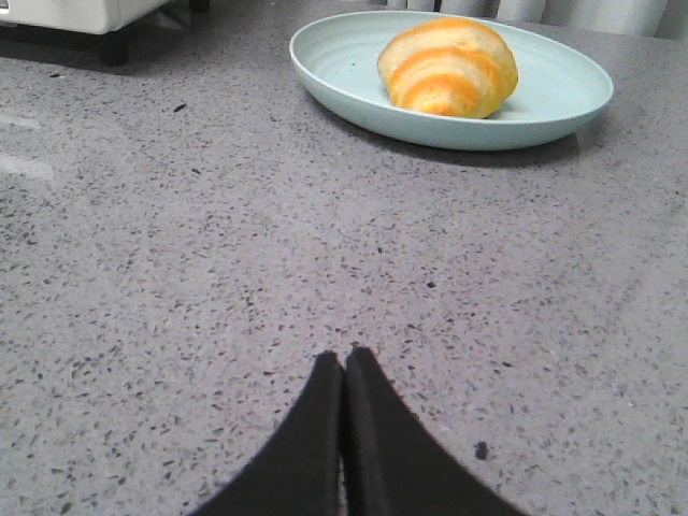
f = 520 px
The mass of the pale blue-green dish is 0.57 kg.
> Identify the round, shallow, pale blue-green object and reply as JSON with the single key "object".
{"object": "plate"}
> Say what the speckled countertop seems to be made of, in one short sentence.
It seems to be made of granite or a similar speckled stone.
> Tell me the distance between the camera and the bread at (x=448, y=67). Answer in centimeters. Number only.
29.1
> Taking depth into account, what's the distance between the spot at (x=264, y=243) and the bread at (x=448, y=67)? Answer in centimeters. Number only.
15.1
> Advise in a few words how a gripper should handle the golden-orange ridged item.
Grip gently to avoid squashing it.
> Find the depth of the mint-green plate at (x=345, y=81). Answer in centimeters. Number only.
35.9
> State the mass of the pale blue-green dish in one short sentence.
The pale blue-green dish has a mass of 0.57 kg.
